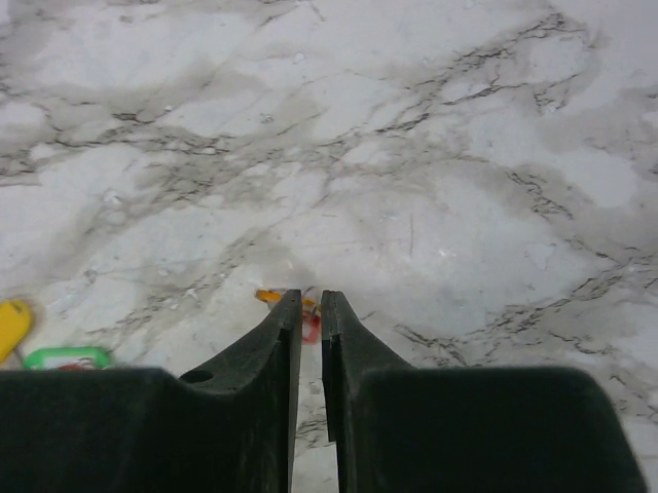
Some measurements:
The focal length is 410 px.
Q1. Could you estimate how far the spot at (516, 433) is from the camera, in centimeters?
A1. 3.1 cm

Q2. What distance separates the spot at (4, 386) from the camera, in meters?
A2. 0.033 m

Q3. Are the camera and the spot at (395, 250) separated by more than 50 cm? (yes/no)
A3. no

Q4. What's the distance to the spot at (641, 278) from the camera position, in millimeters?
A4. 211 mm

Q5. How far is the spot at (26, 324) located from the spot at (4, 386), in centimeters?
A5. 22.4 cm

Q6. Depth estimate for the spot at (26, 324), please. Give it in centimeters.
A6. 21.1 cm

